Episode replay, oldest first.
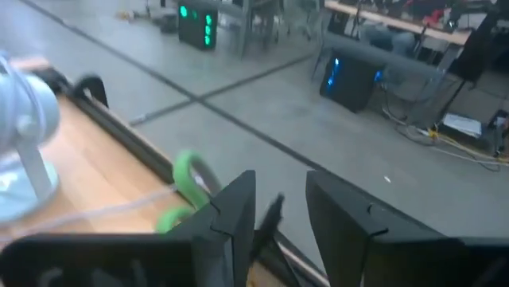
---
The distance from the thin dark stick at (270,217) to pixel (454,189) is 2.15 m.
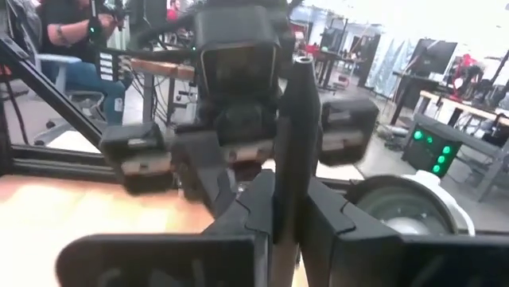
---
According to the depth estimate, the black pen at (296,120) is 0.07 m from the camera.
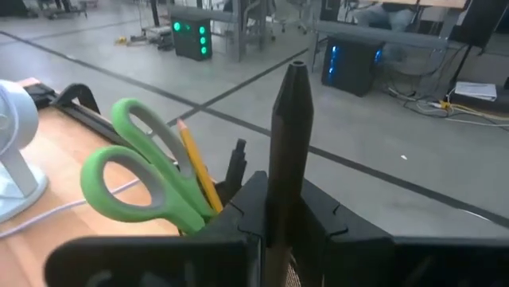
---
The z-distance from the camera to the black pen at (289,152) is 0.07 m.
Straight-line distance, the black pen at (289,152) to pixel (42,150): 0.46 m.
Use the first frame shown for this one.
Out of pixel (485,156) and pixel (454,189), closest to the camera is pixel (454,189).
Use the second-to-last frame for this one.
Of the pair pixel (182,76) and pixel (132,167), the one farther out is pixel (182,76).
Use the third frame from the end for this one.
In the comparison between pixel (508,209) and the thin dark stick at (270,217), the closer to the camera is the thin dark stick at (270,217).
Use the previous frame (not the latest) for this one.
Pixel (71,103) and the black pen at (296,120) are 0.46 m apart.
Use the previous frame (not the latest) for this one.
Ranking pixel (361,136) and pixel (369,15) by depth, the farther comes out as pixel (369,15).
